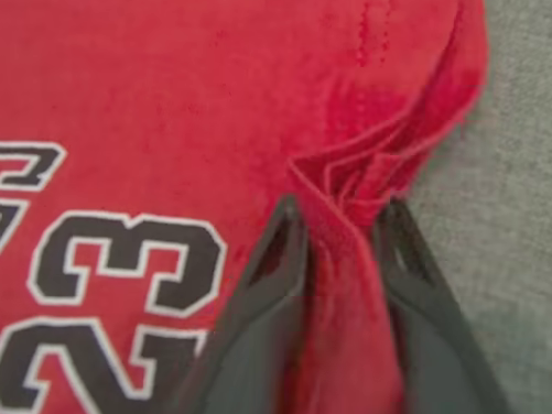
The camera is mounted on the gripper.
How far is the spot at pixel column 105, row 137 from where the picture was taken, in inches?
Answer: Looks like 4.0 in.
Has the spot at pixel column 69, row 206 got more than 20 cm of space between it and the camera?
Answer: no
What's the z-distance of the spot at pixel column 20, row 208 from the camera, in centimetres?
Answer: It's about 9.8 cm away.
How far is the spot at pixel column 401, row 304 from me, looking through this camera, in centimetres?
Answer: Roughly 7.2 cm.
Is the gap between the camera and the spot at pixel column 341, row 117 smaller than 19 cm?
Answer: yes
